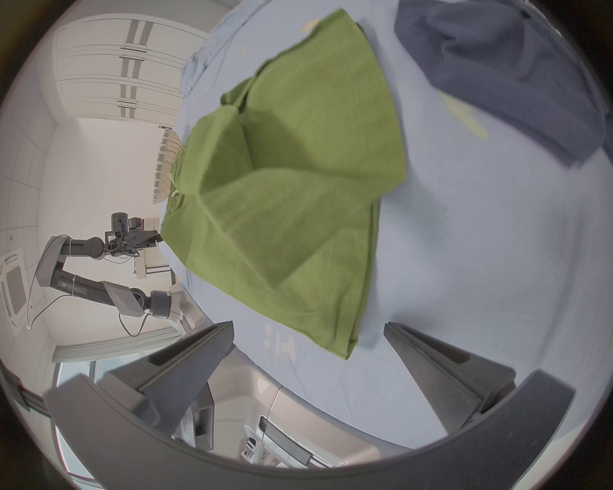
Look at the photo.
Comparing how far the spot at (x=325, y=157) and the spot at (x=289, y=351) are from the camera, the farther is the spot at (x=289, y=351).
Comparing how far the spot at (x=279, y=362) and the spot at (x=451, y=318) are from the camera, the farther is the spot at (x=279, y=362).
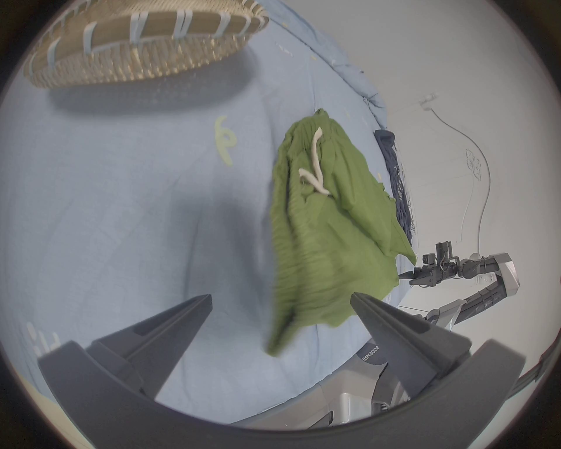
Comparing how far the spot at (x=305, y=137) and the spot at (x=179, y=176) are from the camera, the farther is the spot at (x=305, y=137).
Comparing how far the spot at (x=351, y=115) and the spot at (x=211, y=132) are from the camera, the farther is the spot at (x=351, y=115).
